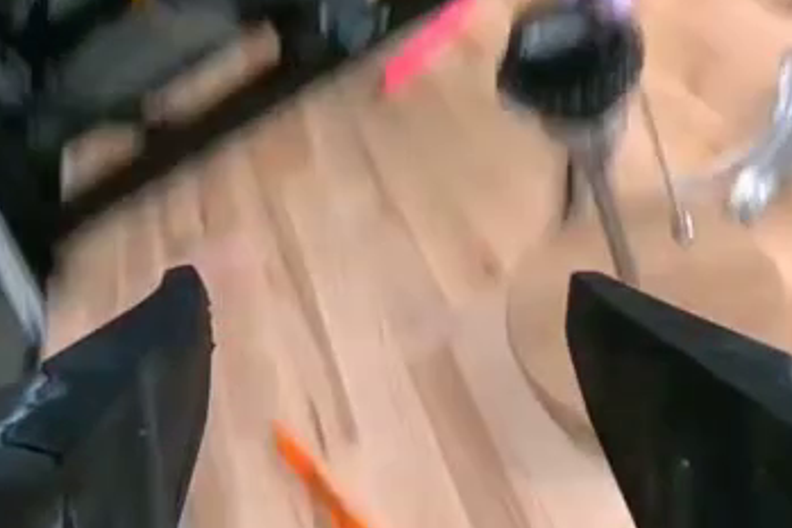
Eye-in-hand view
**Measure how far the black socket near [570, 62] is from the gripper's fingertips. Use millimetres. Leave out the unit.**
172

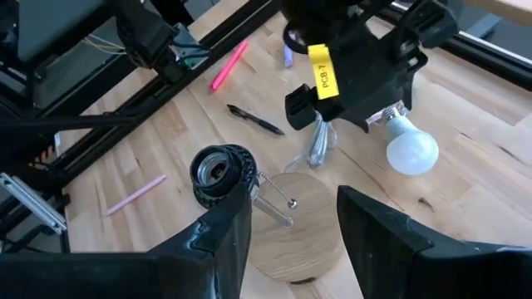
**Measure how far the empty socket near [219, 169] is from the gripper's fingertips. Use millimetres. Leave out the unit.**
86

